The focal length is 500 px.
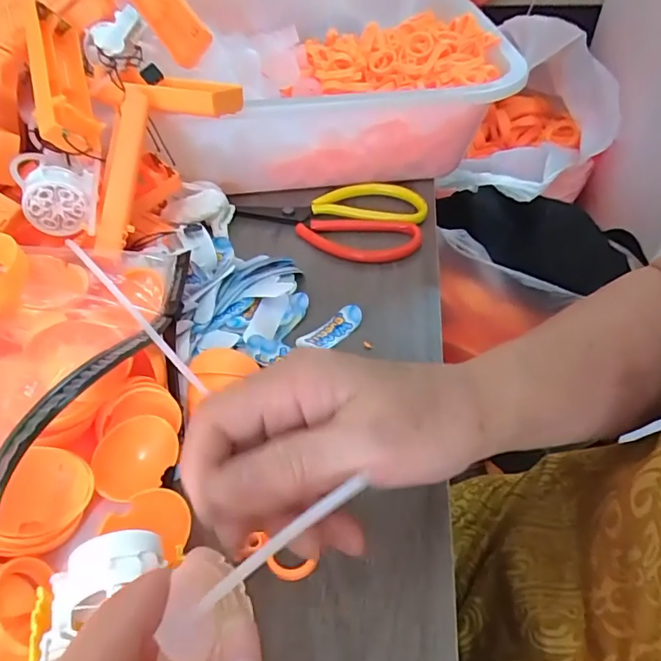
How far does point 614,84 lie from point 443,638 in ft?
2.475

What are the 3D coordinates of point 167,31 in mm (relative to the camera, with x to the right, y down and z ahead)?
(-126, -231, 389)

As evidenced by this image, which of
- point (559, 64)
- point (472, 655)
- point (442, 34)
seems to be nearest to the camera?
point (472, 655)

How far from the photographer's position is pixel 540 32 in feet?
2.126

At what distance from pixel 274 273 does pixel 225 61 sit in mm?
186

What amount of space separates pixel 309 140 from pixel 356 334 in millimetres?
161

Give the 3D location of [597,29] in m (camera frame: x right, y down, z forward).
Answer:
(0.414, -0.467, 0.780)

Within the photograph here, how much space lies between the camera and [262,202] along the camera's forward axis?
41.3 centimetres

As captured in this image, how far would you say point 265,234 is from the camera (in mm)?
399

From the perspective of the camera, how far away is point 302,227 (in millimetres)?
385

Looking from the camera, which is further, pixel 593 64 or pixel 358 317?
pixel 593 64

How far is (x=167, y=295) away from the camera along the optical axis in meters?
0.287

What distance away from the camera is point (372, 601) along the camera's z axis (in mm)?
215

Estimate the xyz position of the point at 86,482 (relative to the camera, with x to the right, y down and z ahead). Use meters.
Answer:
(-0.107, 0.066, 0.220)

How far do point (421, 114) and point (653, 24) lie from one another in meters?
0.559

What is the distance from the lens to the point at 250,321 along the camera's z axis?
313 millimetres

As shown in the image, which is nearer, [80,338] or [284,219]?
[80,338]

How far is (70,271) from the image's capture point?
0.874 feet

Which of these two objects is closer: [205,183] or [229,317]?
[229,317]

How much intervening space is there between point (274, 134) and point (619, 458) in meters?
0.305

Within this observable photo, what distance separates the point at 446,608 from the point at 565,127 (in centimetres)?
76.6

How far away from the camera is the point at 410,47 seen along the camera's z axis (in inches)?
16.29

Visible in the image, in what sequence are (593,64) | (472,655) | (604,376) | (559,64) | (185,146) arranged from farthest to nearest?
(559,64), (593,64), (185,146), (472,655), (604,376)
